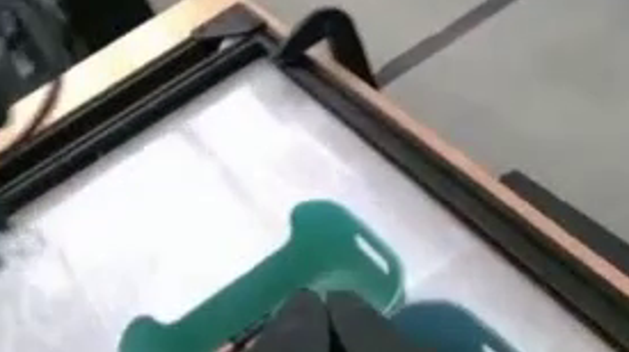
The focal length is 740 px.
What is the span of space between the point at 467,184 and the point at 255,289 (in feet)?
0.501

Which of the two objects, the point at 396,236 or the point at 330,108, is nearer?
the point at 396,236

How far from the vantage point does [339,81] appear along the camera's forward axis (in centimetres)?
60.9

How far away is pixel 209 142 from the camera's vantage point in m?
0.627

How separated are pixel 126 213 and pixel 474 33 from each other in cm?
166.9

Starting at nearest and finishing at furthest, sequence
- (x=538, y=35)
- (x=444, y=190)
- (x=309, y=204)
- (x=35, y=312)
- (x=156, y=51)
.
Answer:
(x=309, y=204)
(x=444, y=190)
(x=35, y=312)
(x=156, y=51)
(x=538, y=35)

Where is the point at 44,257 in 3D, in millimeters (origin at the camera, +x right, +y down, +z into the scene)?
(-222, 67, 588)

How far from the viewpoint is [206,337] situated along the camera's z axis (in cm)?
45.1

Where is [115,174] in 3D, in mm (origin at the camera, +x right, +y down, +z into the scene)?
(-175, -1, 636)

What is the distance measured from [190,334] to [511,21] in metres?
1.814

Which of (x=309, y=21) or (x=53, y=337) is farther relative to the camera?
(x=309, y=21)

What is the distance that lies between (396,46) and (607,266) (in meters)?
1.789

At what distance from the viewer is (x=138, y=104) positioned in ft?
2.237

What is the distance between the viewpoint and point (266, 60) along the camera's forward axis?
0.685 m

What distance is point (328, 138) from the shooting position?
581 millimetres

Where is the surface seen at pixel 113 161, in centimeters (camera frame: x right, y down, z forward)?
(-18.2, -1.3, 65.4)

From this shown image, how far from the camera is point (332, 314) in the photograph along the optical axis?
95 mm

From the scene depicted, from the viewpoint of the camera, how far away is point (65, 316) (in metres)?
0.530

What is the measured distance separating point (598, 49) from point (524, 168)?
1.411 feet

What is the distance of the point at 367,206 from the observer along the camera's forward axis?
0.515 m

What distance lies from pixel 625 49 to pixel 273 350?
6.404 ft

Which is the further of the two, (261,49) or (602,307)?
(261,49)

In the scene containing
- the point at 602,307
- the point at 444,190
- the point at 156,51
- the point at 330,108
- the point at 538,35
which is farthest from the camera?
the point at 538,35
